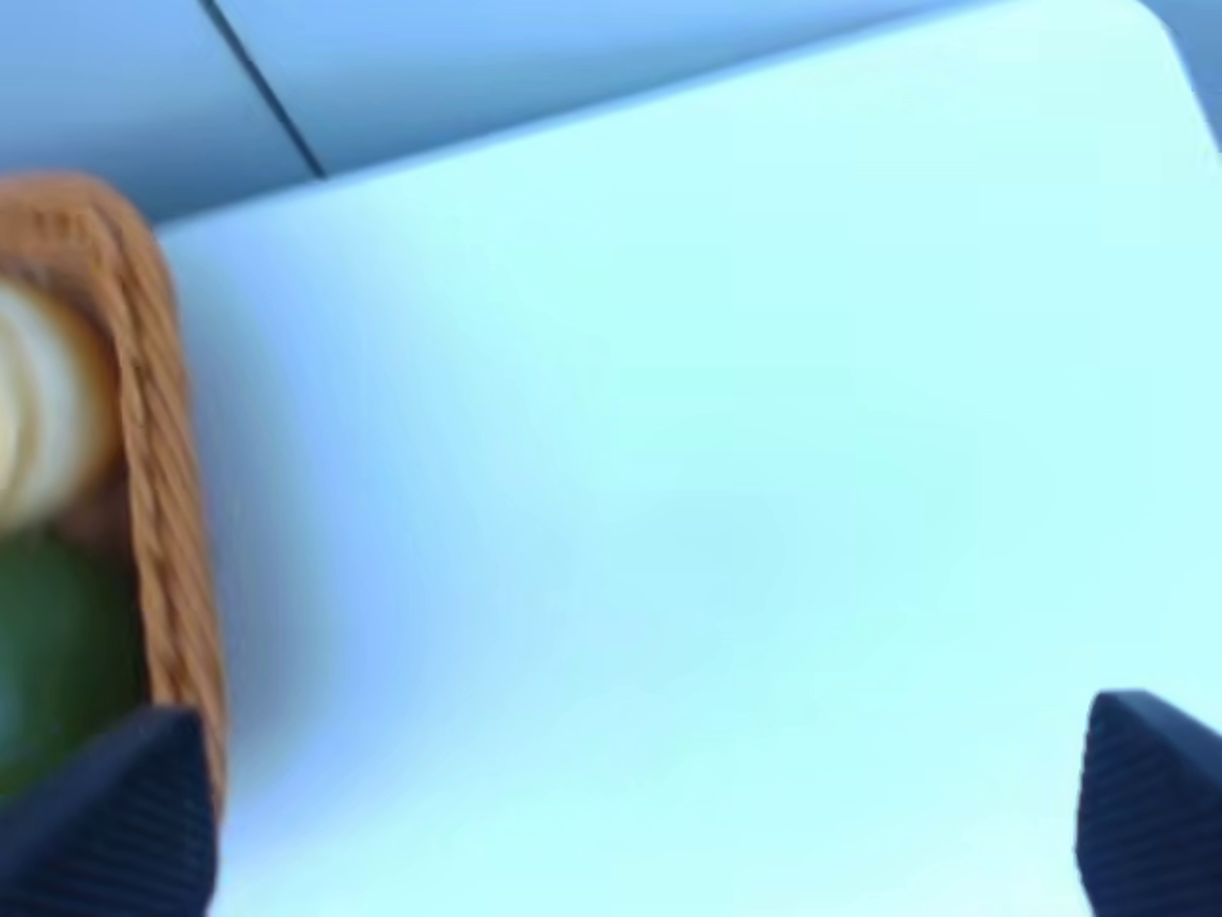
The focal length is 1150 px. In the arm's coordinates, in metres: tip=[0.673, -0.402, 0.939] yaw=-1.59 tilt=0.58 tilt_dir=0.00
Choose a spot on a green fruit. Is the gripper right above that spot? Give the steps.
Green fruit: pixel (48, 652)
Spot straight below the gripper: (630, 714)
Error right in the image ≈ -0.140 m
Error up in the image ≈ 0.016 m
Image right, in the arm's axes = (cos(yaw), sin(yaw)) = (cos(-1.59), sin(-1.59)) = (-0.019, -1.000)
Image up, in the arm's axes = (-sin(yaw), cos(yaw)) = (1.000, -0.019)
Move = error right · image right + error up · image up = -0.140 · (-0.019, -1.000) + 0.016 · (1.000, -0.019) = (0.019, 0.140) m
Target = tip + move = (0.673, -0.402) + (0.019, 0.140) = (0.692, -0.262) m
Length of the move = √(0.019² + 0.140²) = 0.141 m
Lined up (within 0.02 m)? 0.141 ≥ 0.02, so no
